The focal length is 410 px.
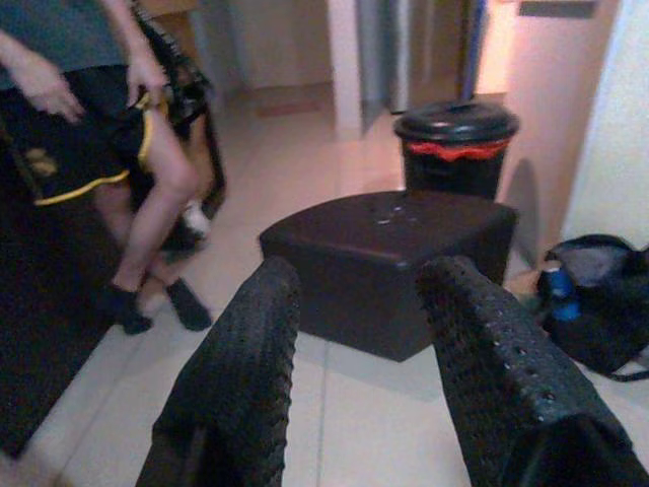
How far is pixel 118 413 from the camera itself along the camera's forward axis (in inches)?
35.95

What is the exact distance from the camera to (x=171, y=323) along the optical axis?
1141 mm

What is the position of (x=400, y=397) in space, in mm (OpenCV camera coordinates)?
(156, 336, 898)

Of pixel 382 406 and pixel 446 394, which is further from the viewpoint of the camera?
pixel 382 406

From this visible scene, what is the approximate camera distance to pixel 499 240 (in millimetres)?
958

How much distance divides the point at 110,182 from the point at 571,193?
3.583 ft

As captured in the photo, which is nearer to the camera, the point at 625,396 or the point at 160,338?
the point at 625,396

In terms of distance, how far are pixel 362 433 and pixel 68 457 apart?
1.979 ft

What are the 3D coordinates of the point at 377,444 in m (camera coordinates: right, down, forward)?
(0.098, 0.401, 0.817)

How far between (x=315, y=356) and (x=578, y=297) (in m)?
0.596

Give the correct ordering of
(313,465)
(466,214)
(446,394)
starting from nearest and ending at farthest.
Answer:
1. (446,394)
2. (313,465)
3. (466,214)

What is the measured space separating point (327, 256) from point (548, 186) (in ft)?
2.103

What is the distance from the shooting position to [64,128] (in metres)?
0.883

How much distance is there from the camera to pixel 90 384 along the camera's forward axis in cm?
98.8

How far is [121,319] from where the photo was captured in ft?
3.475

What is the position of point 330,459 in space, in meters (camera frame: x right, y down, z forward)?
(0.004, 0.422, 0.804)

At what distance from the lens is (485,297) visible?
75 millimetres

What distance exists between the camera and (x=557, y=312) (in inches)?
34.32

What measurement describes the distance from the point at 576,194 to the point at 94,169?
1129 mm

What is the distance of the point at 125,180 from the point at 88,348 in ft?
1.449

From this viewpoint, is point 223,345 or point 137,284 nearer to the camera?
point 223,345

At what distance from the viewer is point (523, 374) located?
6.0 cm

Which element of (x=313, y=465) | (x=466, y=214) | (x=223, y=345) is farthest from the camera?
(x=466, y=214)
